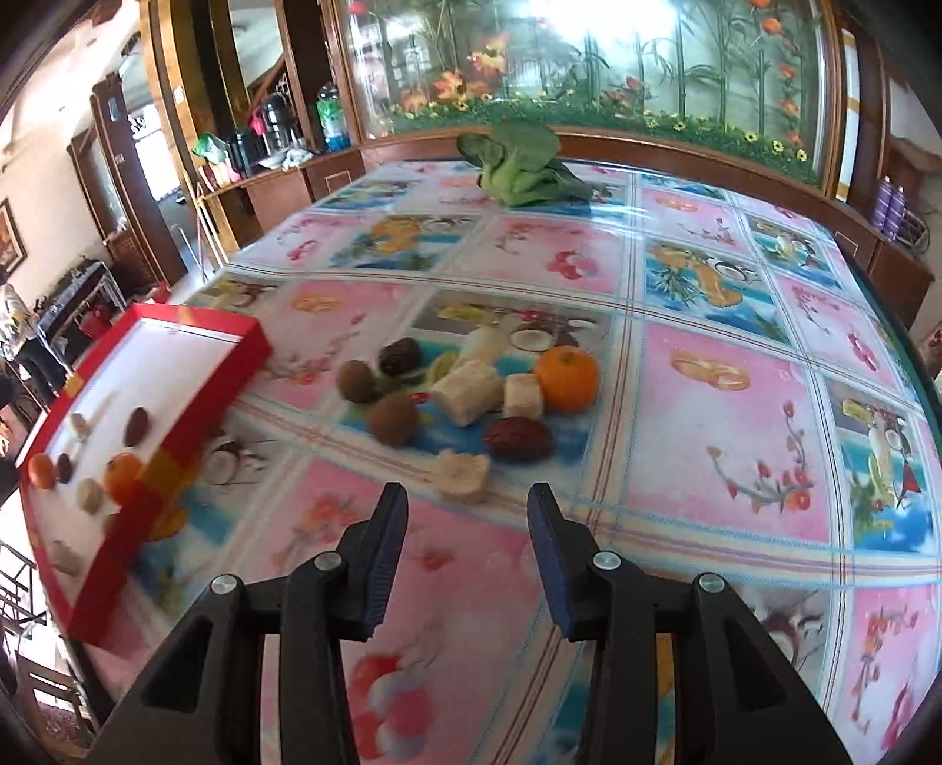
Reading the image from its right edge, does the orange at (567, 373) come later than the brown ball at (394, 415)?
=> No.
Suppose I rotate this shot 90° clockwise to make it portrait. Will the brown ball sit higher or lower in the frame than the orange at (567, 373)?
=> Higher.
